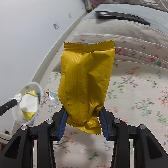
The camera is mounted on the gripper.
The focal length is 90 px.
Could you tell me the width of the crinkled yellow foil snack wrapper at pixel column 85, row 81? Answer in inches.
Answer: 1.9
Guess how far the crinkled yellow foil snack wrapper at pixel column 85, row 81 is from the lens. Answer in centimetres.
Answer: 8.5
